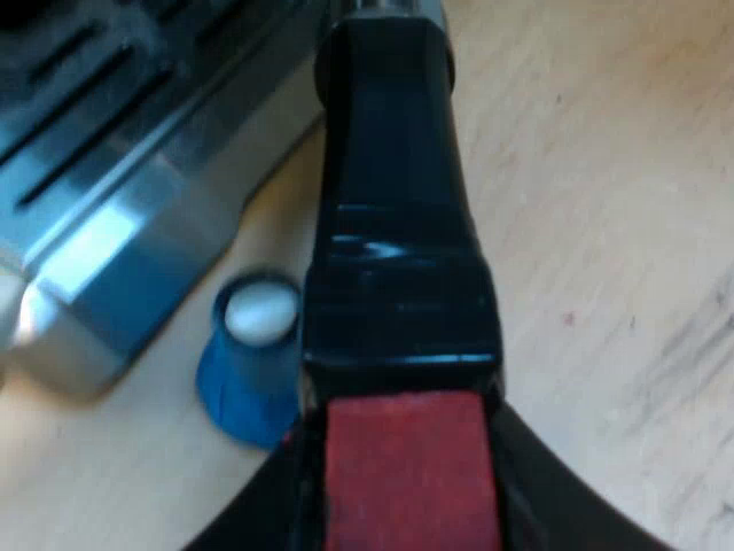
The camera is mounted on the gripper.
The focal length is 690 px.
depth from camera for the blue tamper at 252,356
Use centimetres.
17.9 cm.

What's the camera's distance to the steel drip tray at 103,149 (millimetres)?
210 mm.

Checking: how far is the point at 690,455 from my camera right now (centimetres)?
24.0 cm.

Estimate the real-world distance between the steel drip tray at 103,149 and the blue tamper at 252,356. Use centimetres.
8.3 cm.

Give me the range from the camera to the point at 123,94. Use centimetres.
21.9 cm.

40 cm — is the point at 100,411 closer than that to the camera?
Yes.

